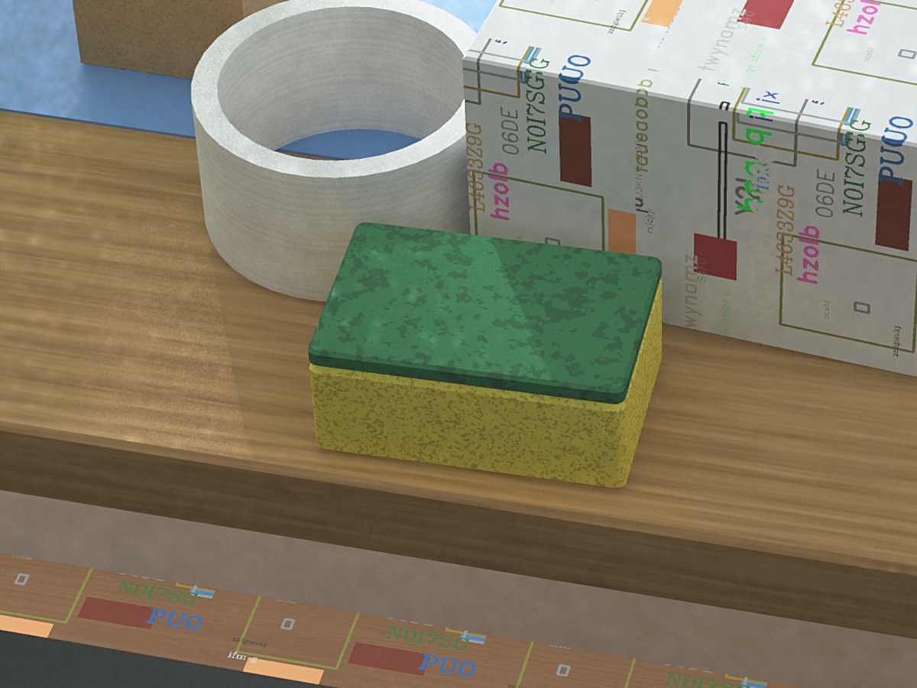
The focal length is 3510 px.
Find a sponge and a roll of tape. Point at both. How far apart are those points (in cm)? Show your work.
Sponge: pixel (487, 354), depth ~ 97.6 cm
Roll of tape: pixel (322, 90), depth ~ 110.4 cm
Offset in the image plane ~ 9.7 cm
Depth offset = 110.4 - 97.6 = 12.8 cm
Distance = sqrt(offset in the image plane**2 + depth offset**2) = sqrt(9.7**2 + 12.8**2) = 16.1 cm
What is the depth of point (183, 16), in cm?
112.0
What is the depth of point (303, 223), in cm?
103.5
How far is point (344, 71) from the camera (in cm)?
110.0
